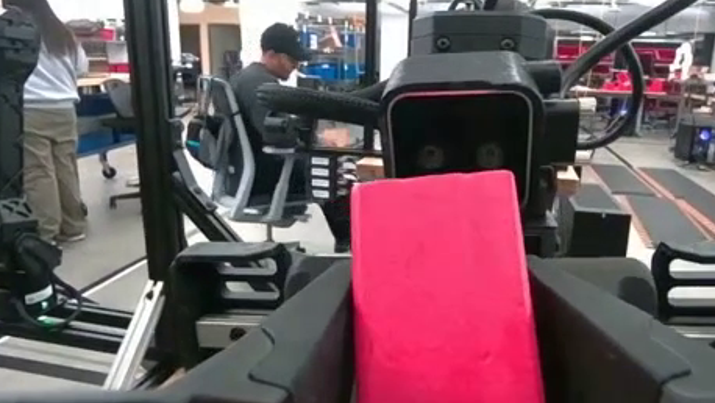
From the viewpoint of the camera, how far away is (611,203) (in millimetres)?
2223

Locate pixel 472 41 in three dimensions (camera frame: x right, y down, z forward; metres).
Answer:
(0.051, -0.070, 0.217)

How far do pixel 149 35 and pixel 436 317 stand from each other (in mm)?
538

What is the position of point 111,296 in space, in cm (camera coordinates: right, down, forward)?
(-123.3, 47.5, 265.4)

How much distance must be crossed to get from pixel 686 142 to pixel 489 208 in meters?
6.013

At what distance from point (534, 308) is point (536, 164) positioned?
0.077m

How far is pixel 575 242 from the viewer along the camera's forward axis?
2110mm

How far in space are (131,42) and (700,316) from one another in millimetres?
552

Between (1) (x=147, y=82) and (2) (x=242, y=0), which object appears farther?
(2) (x=242, y=0)

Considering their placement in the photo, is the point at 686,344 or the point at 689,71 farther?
the point at 689,71

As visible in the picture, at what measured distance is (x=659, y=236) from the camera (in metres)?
3.160

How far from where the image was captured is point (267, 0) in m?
4.995

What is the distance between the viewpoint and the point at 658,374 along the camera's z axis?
2.32 inches

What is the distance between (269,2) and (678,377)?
539.8 centimetres

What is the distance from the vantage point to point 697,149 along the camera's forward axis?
4939mm

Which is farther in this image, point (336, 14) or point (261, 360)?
point (336, 14)

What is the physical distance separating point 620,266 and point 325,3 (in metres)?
5.312

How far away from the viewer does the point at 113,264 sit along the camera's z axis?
296.5 cm

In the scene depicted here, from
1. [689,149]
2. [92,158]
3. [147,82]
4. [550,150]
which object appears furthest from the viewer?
[689,149]

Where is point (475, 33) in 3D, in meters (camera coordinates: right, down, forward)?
(0.052, -0.073, 0.216)

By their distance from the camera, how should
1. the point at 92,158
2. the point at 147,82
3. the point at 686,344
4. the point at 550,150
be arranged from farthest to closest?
the point at 92,158, the point at 147,82, the point at 550,150, the point at 686,344

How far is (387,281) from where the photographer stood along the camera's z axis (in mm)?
88

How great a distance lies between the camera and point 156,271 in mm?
600
